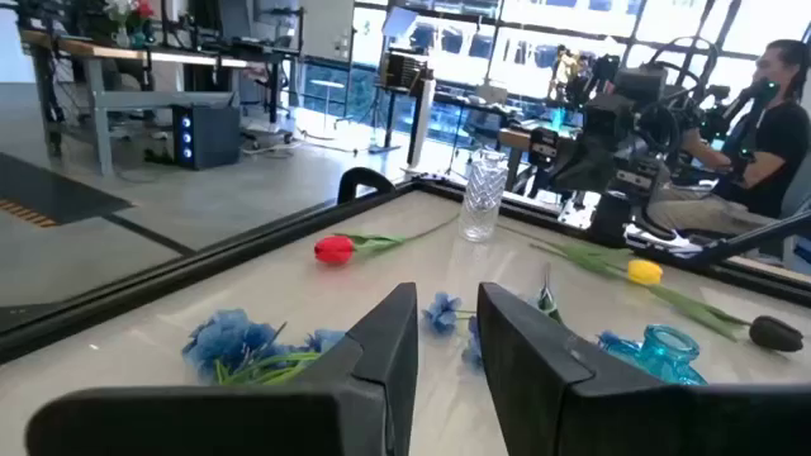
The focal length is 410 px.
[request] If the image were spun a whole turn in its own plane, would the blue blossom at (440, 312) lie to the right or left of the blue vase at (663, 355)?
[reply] left
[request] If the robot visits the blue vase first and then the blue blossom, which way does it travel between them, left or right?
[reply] left
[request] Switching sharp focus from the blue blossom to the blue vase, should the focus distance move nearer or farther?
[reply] nearer
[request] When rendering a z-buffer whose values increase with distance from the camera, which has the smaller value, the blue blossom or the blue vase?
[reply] the blue vase
